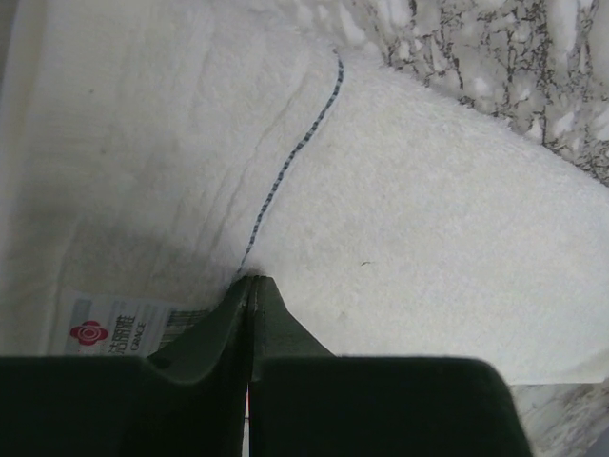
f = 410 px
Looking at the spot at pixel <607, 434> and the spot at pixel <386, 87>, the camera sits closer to the spot at pixel <386, 87>.
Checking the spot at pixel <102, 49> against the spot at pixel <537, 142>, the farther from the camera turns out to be the spot at pixel <537, 142>.
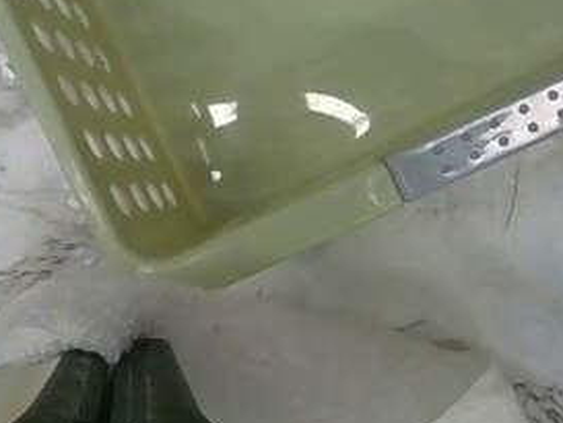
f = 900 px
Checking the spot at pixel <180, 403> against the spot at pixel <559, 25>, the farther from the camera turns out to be the spot at pixel <559, 25>.
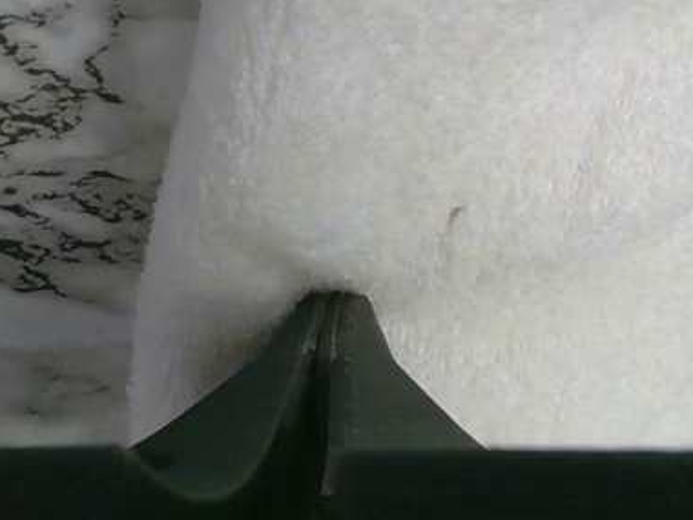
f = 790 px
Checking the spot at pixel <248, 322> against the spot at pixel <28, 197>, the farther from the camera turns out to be the spot at pixel <248, 322>.
